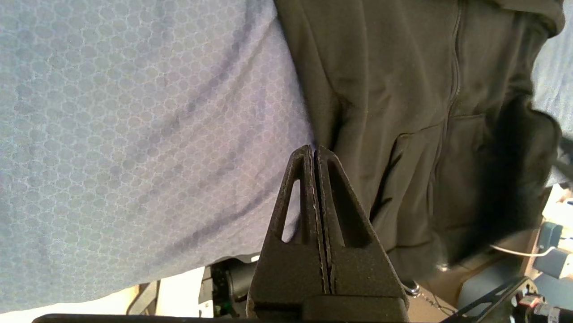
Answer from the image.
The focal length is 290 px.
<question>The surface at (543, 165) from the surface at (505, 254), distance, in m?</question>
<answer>Around 1.042m.</answer>
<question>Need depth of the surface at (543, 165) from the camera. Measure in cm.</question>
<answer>That's 42.1cm.</answer>
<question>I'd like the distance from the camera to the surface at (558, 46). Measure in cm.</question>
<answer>I'd say 52.3cm.</answer>
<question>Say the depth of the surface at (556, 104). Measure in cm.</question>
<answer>Close to 58.6cm.</answer>
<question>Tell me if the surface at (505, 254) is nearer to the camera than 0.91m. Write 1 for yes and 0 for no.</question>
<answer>0</answer>
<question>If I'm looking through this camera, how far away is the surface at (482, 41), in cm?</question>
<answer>Roughly 35.9cm.</answer>
